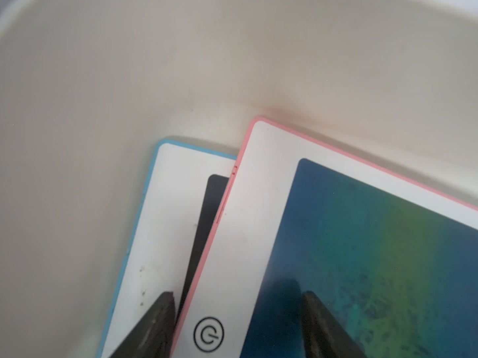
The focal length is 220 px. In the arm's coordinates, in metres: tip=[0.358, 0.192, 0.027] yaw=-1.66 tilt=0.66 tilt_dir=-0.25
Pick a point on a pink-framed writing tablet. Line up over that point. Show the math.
Pink-framed writing tablet: at (268, 227)
Spot straight below the gripper: (240, 305)
Offset right in the image ~ 0.013 m
Offset up in the image ~ 0.030 m
Image right, in the arm's axes = (cos(yaw), sin(yaw)) = (cos(-1.66), sin(-1.66)) = (-0.089, -0.996)
Image up, in the arm's axes = (-sin(yaw), cos(yaw)) = (0.996, -0.089)
Move = offset right * image right + offset up * image up = 0.013 * (-0.089, -0.996) + 0.030 * (0.996, -0.089) = (0.029, -0.016) m
Goal = tip + move = (0.358, 0.192) + (0.029, -0.016) = (0.387, 0.176) m
Length of the move = sqrt(0.029**2 + (-0.016)**2) = 0.033 m
Lined up to begin with (within 0.02 m)? 0.033 >= 0.02, so no
